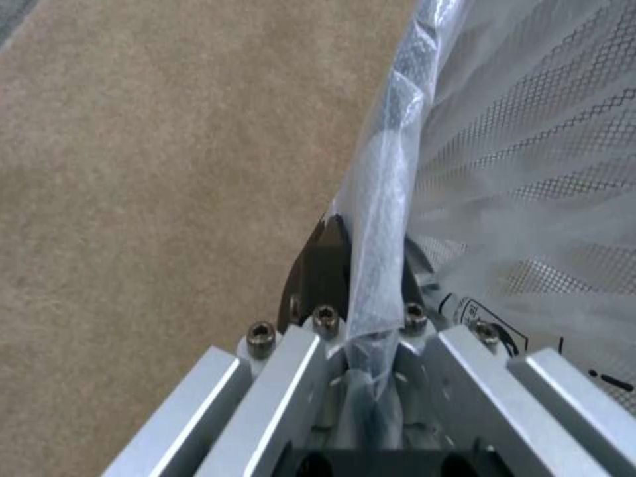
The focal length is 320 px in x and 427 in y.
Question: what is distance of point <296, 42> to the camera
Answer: approx. 538 mm

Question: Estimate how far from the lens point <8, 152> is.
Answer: approx. 368 mm

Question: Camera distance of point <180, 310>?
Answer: approx. 366 mm

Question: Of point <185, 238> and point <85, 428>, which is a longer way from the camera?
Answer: point <185, 238>

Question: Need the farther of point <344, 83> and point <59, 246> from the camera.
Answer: point <344, 83>

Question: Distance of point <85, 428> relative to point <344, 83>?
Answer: approx. 489 mm

